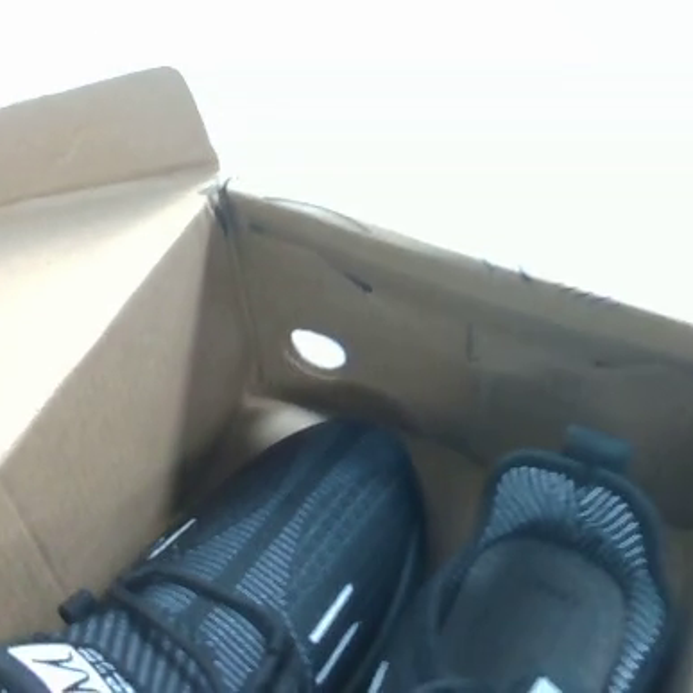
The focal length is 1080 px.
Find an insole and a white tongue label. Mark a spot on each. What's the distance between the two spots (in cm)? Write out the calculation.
Insole: pixel (538, 611), depth ≈ 34.3 cm
White tongue label: pixel (63, 667), depth ≈ 29.0 cm
Gap in the image plane ≈ 13.0 cm
Depth gap = 34.3 - 29.0 = 5.3 cm
Distance = √(gap in the image plane² + depth gap²) = √(13.0² + 5.3²) = 14.0 cm
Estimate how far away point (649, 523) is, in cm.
35.5
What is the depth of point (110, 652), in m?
0.314
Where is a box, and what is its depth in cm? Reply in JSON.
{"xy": [99, 312], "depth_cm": 33.8}
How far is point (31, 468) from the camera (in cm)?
31.9
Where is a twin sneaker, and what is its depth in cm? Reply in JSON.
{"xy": [282, 590], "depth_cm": 35.1}
